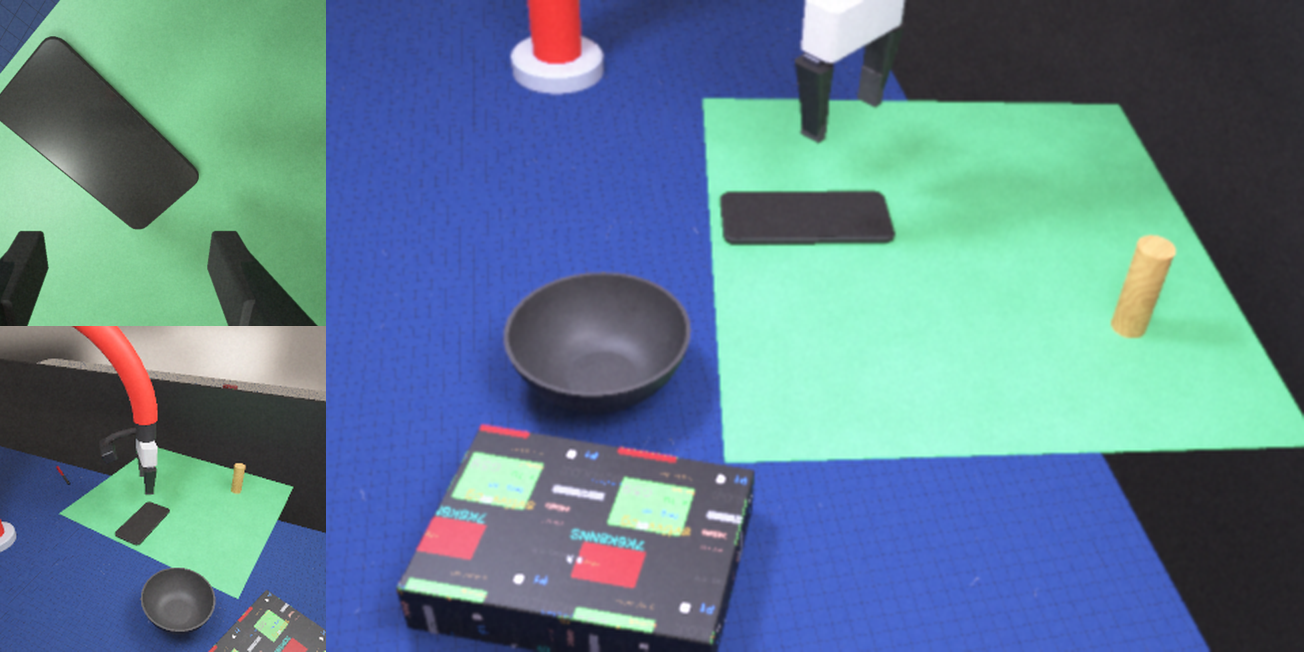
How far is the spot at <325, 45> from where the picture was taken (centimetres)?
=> 19.1
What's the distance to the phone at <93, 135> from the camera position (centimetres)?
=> 18.1
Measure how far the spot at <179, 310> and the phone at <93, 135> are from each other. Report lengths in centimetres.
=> 19.4
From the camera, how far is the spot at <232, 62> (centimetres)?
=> 18.5
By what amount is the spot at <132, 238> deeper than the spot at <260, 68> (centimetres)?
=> 3.8
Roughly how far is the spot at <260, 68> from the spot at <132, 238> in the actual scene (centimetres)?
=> 16.5
